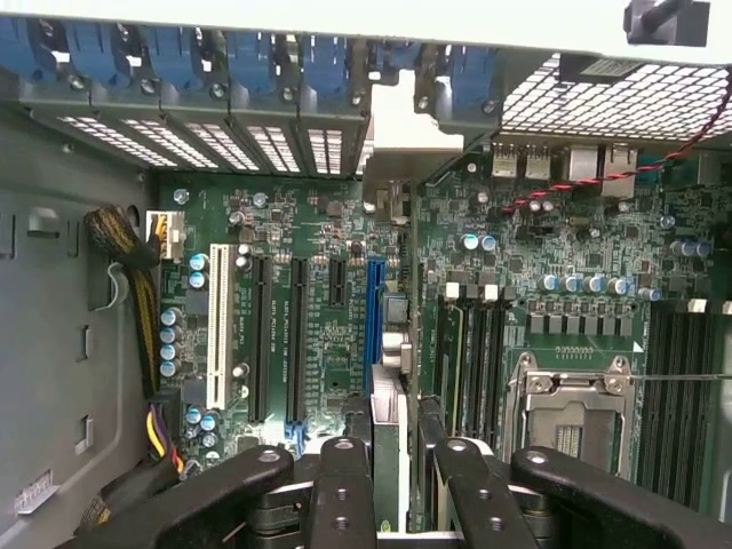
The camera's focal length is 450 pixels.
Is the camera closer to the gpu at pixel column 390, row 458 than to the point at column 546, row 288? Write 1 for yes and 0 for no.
1
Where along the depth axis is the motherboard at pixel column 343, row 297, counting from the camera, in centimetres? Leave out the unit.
24.0
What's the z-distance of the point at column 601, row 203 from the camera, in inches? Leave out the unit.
9.8
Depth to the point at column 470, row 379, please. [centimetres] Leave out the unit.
25.1
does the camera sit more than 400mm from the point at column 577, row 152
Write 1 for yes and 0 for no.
0
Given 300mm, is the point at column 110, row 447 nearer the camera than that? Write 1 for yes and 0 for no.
1
